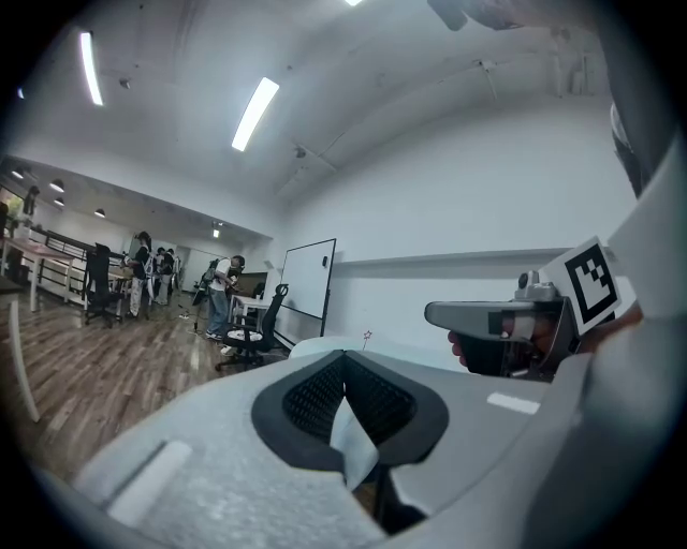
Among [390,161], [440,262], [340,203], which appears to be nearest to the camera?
[440,262]

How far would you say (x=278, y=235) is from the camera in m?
3.62

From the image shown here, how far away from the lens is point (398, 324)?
1.40 m

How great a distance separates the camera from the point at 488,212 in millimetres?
907

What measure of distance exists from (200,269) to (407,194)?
6.49 metres

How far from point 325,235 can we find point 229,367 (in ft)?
7.30

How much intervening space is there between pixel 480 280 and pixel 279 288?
2.13 meters

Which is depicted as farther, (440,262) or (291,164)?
(291,164)

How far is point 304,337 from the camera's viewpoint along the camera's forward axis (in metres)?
2.38

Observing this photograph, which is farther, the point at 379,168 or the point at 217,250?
the point at 217,250

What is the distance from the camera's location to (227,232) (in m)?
5.19

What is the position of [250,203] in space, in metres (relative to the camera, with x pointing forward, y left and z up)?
(3.133, 2.034, 1.504)

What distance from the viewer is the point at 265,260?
3490mm

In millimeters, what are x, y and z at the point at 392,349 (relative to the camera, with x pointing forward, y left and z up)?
(1124, -370, -588)

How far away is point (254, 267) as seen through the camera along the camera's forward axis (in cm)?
464.8

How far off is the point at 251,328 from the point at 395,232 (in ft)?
5.93

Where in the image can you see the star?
(367,336)

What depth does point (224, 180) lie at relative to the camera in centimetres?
269.6
